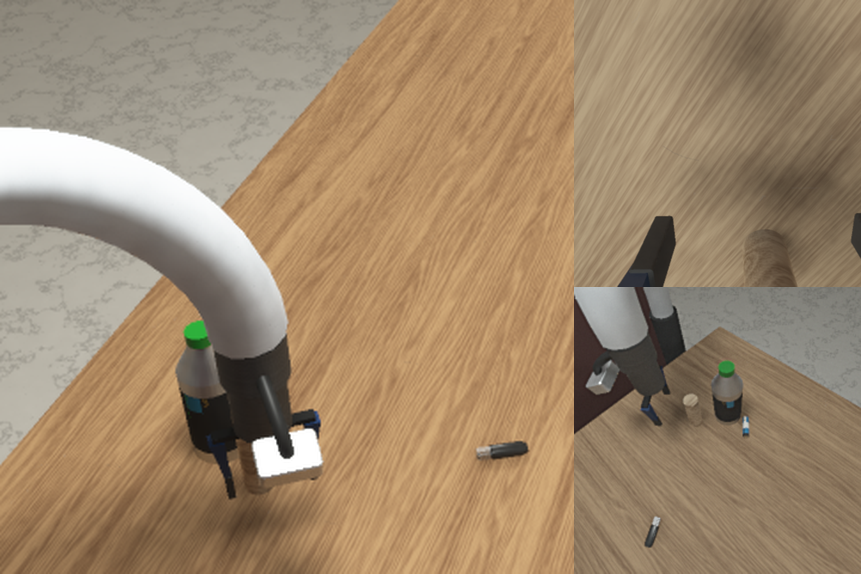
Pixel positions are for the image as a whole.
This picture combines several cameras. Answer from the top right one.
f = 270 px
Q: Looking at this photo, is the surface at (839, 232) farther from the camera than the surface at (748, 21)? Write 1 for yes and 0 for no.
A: 1
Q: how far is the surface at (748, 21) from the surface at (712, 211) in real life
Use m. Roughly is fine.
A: 0.12
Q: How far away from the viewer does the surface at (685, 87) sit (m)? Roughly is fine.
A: 0.15
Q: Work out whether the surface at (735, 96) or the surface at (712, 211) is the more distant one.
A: surface at (712, 211)
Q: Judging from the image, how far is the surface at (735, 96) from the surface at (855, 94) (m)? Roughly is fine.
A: 0.07
